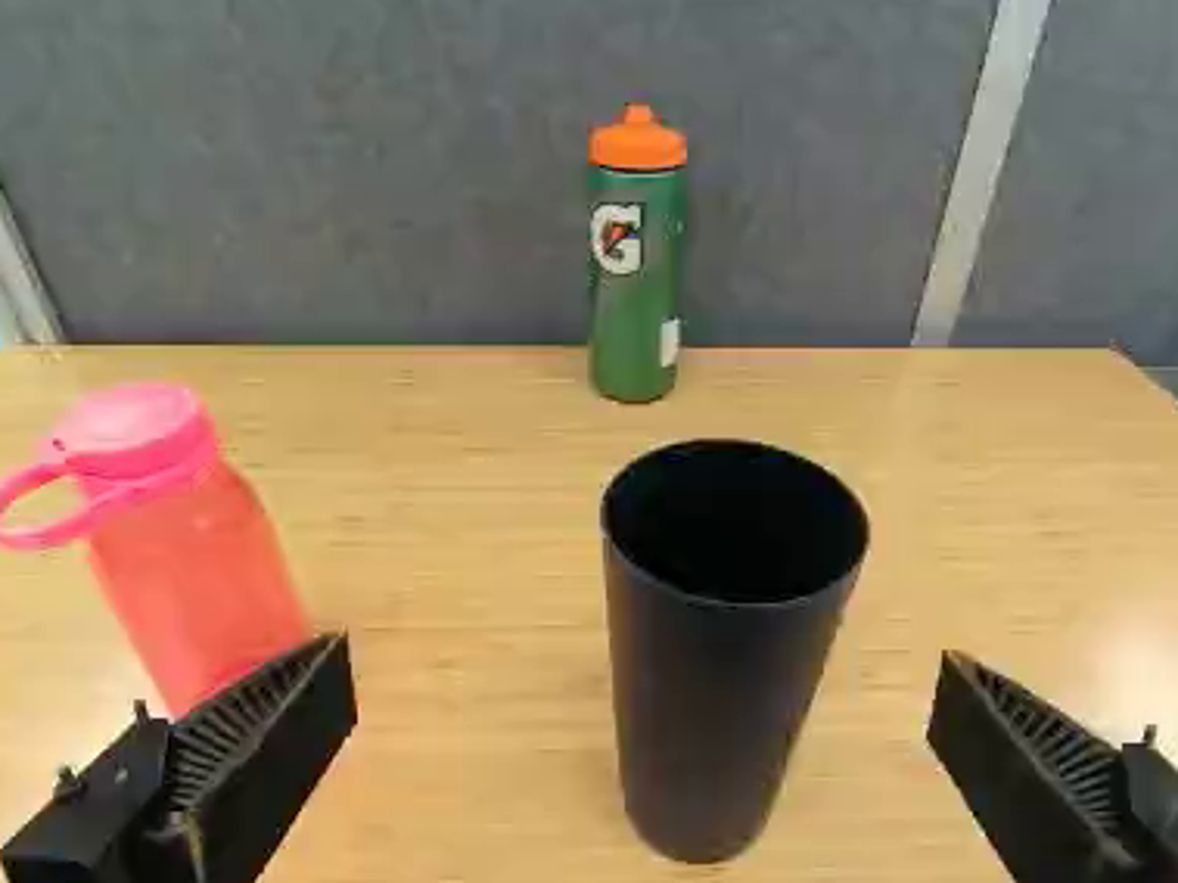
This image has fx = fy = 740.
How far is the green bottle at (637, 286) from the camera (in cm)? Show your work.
Physical span ≈ 21.7 cm
Edge pixels: (637, 104), (637, 399)
Span in pixels = 399 - 104 = 295 px
Distance from the camera = focal length · physical span / span in pixels = 740 · 21.7 / 295 = 54.4 cm
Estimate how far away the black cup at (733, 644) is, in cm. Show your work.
Physical span ≈ 17.1 cm
Edge pixels: (733, 443), (733, 853)
Span in pixels = 853 - 443 = 410 px
Distance from the camera = focal length · physical span / span in pixels = 740 · 17.1 / 410 = 30.9 cm
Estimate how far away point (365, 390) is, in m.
0.628
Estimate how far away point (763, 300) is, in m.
0.716
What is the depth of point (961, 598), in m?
0.455
